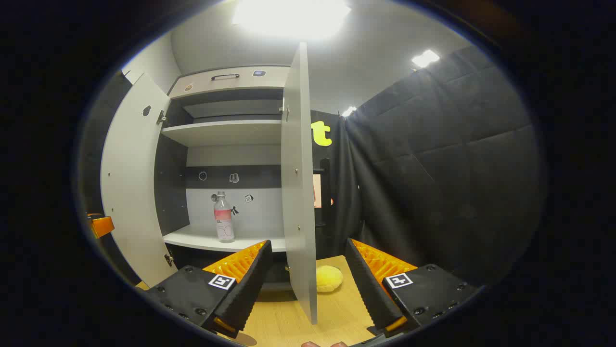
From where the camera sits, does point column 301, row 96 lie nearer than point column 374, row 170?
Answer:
yes
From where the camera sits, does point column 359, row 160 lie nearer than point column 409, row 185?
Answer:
no
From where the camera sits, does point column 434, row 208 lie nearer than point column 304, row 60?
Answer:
no
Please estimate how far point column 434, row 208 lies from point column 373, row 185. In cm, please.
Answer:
about 52.3 centimeters
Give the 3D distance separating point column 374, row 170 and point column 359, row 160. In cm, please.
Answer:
about 19.5 centimeters
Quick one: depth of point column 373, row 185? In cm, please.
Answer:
about 105.9 centimeters
